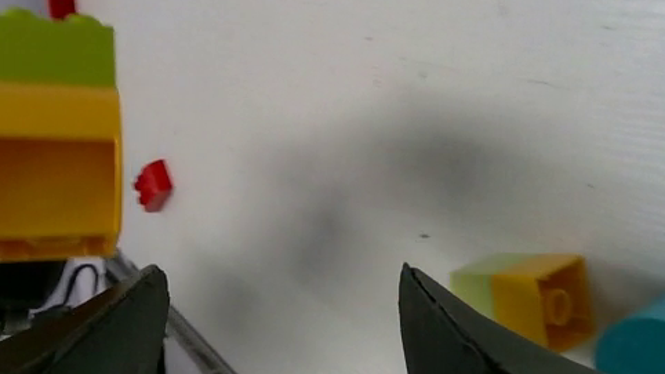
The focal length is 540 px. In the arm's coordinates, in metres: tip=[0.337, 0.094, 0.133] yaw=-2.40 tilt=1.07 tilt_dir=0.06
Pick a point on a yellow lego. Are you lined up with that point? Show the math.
Yellow lego: at (46, 167)
Going straight down, the gripper lands at: (534, 210)
Gap right in the image ≈ -0.010 m
Gap up in the image ≈ 0.035 m
Image right, in the arm's axes = (cos(yaw), sin(yaw)) = (cos(-2.40), sin(-2.40)) = (-0.737, -0.675)
Image up, in the arm's axes = (-sin(yaw), cos(yaw)) = (0.675, -0.737)
Move = gap right * image right + gap up * image up = -0.010 * (-0.737, -0.675) + 0.035 * (0.675, -0.737) = (0.031, -0.019) m
New position = tip + move = (0.337, 0.094) + (0.031, -0.019) = (0.368, 0.075) m
Distance to move = sqrt(0.031^2 + (-0.019)^2) = 0.036 m
Lined up (within 0.02 m)? 0.036 >= 0.02, so no
